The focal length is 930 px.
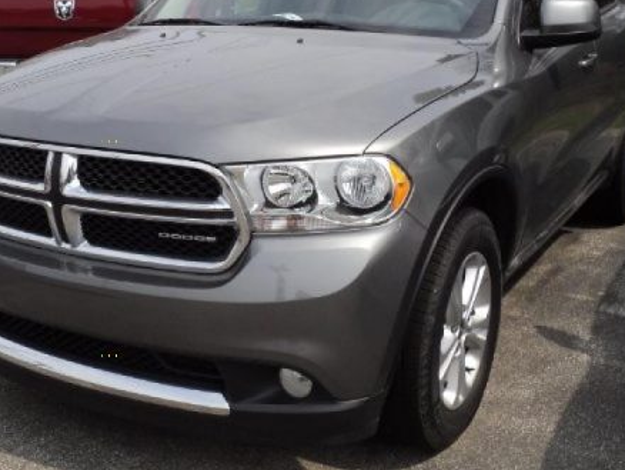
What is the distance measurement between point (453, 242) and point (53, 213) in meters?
1.23

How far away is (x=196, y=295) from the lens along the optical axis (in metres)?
2.56

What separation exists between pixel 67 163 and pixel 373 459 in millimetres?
1403

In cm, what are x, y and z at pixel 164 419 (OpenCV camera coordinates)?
(-43, 54, 274)

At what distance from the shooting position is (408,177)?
2.71 metres

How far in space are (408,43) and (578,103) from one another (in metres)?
1.16

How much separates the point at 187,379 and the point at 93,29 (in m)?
4.75

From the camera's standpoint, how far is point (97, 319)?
105 inches

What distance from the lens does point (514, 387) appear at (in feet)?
12.2

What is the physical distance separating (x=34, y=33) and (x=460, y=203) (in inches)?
191

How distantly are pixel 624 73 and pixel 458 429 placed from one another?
9.23ft

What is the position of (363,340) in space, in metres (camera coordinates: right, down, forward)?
(0.14, 0.29, 2.62)

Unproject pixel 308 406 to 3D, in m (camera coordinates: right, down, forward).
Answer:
(-0.01, 0.49, 2.67)

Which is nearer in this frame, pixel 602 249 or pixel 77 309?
pixel 77 309

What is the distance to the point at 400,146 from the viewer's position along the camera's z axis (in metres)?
2.72

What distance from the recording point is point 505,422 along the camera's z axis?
3448 mm

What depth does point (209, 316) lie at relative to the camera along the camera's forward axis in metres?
2.55

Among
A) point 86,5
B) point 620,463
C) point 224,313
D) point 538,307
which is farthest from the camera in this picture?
point 86,5

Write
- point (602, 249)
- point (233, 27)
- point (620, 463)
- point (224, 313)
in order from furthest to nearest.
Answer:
point (602, 249)
point (233, 27)
point (620, 463)
point (224, 313)

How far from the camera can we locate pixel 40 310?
2784 mm

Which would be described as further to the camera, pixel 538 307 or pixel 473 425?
pixel 538 307

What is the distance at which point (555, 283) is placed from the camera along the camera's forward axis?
493cm

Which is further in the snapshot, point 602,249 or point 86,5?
point 86,5
